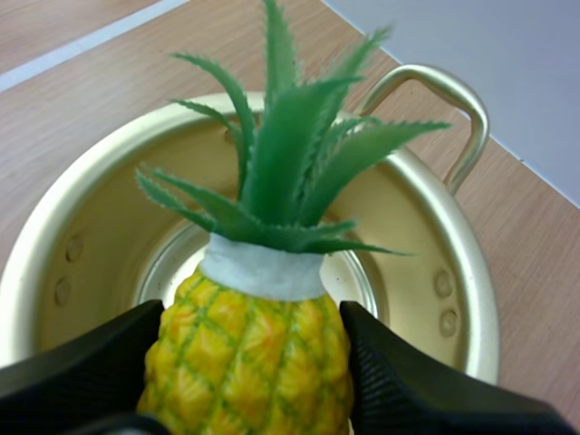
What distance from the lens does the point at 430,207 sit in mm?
138

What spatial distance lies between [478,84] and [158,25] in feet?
0.797

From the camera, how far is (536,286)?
0.210m

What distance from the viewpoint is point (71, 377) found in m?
0.071

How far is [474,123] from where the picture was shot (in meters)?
0.137

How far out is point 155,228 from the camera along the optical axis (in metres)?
0.169

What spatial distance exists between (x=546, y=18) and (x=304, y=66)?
233mm

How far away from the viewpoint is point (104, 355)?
0.083 meters

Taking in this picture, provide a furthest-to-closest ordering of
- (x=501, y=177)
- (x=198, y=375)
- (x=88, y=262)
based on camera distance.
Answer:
1. (x=501, y=177)
2. (x=88, y=262)
3. (x=198, y=375)

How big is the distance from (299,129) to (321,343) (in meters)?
0.054

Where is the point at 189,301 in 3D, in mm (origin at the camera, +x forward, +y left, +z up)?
(93, 27, -21)

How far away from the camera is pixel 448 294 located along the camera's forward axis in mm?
135

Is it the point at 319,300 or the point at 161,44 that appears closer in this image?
the point at 319,300

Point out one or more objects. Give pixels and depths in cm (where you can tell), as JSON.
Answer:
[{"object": "pineapple", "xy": [258, 300], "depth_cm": 9.0}, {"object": "loop handle", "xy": [453, 109]}]

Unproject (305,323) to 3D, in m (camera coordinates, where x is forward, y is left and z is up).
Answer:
(0.090, -0.003, -0.026)

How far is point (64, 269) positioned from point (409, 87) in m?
0.245

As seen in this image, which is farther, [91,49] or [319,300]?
[91,49]

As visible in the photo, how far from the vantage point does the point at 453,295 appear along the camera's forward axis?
0.131m
